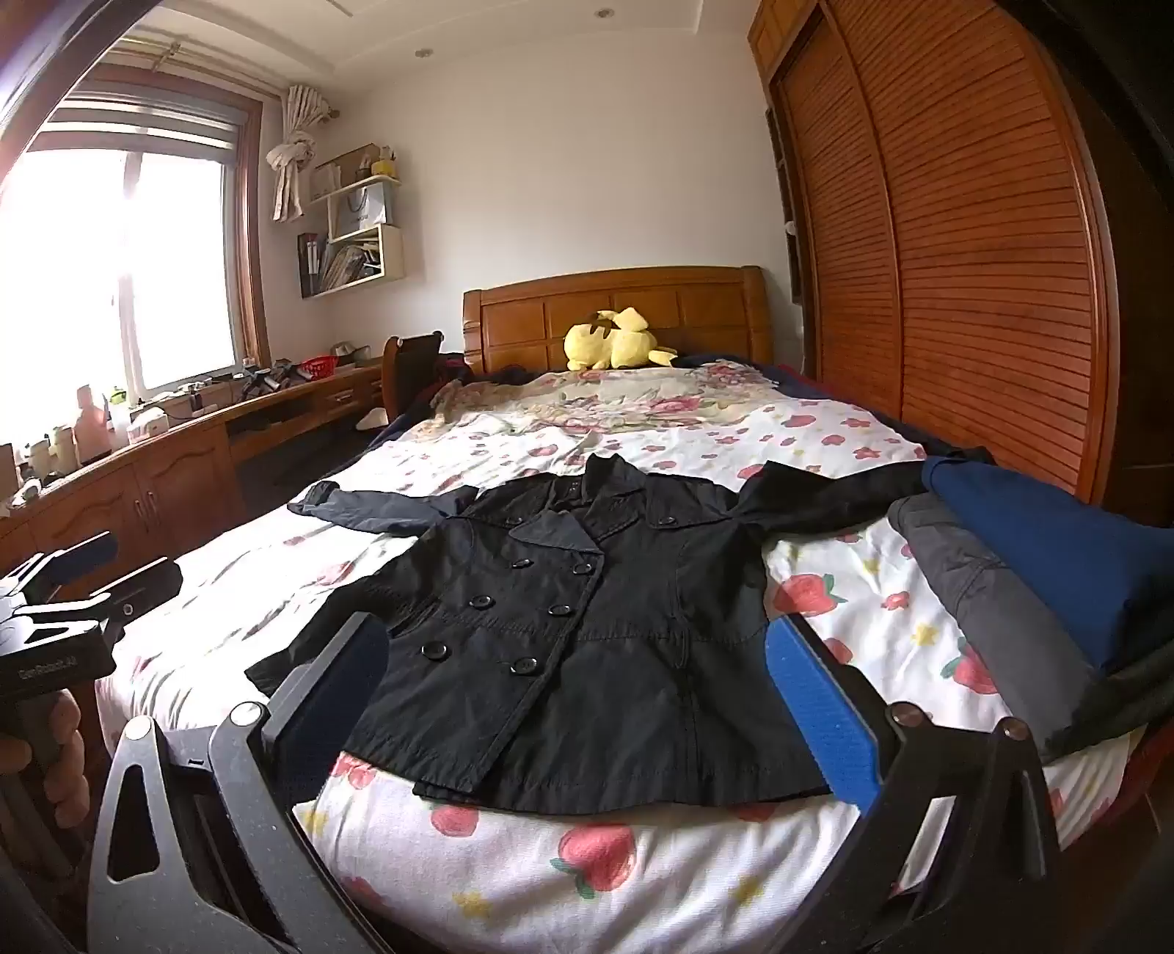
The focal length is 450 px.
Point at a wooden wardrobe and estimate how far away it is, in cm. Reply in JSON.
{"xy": [919, 276], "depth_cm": 71.9}
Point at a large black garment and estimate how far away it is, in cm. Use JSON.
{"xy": [577, 630], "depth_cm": 39.9}
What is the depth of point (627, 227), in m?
1.817
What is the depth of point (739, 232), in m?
1.765
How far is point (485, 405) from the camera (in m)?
1.651
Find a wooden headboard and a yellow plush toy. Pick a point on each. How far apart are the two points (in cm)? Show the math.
Wooden headboard: pixel (698, 310), depth ≈ 187.9 cm
Yellow plush toy: pixel (629, 346), depth ≈ 176.4 cm
Gap across the image ≈ 41.0 cm
Depth gap = 187.9 − 176.4 = 11.5 cm
Distance = √(gap across the image² + depth gap²) = √(41.0² + 11.5²) = 42.6 cm
